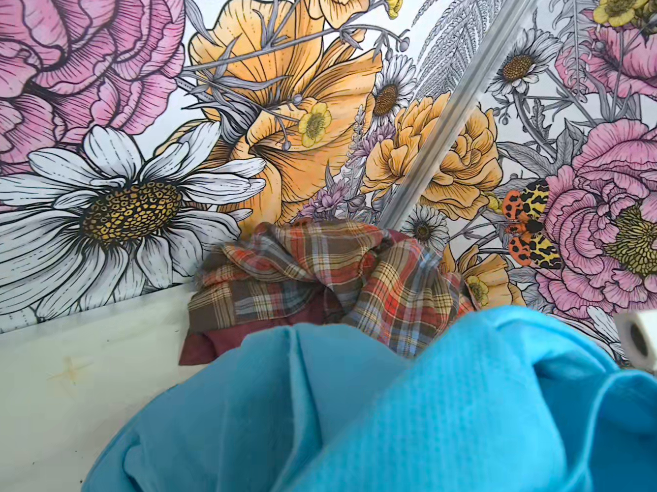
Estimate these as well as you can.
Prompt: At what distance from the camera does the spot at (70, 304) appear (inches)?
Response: 16.5 in

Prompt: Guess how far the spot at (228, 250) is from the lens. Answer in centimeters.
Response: 47.2 cm

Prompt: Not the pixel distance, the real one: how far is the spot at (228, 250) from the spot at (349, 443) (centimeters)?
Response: 42.8 cm

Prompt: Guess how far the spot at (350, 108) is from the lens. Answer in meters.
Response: 0.491 m

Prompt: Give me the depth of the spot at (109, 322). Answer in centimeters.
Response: 42.1 cm

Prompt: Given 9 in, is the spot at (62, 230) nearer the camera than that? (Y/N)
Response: N

